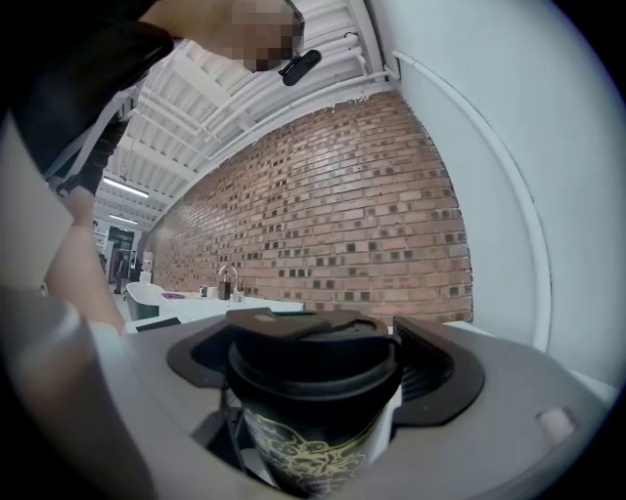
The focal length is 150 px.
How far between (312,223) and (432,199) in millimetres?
656

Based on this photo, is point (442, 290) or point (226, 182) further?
point (226, 182)

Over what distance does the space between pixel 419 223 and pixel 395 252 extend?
0.18 metres

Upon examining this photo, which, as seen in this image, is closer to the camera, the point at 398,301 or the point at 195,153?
the point at 398,301

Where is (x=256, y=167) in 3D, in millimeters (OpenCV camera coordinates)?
(-571, -731, 1241)

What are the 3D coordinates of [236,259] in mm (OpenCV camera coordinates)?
(-639, 111, 1075)

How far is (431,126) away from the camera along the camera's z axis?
0.58 meters

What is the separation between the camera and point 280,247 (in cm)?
91.6

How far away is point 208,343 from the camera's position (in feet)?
0.21

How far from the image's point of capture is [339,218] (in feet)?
2.60

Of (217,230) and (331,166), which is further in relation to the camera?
(217,230)

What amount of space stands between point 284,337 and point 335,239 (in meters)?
0.71

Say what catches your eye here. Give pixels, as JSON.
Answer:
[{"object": "black lid", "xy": [311, 354]}]

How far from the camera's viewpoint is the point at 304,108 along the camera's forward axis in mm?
1122

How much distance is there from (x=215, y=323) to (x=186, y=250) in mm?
2228

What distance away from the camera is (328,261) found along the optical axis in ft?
2.52

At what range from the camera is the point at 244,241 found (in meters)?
1.08

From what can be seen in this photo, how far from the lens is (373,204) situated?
732 mm
